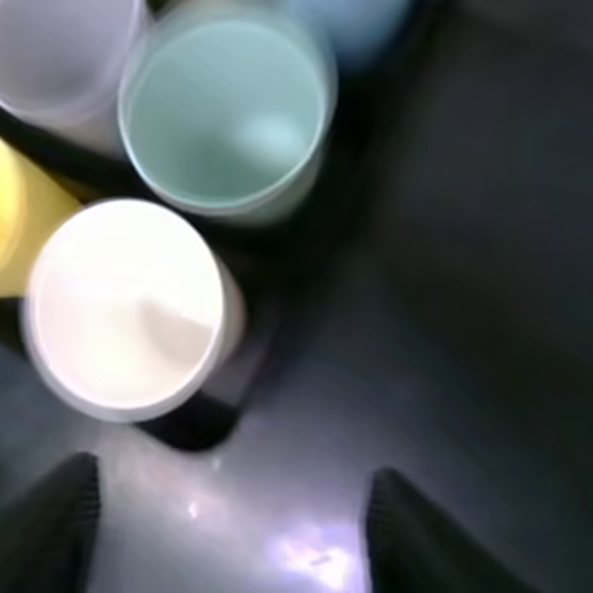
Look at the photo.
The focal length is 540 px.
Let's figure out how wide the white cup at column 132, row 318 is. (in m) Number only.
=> 0.074
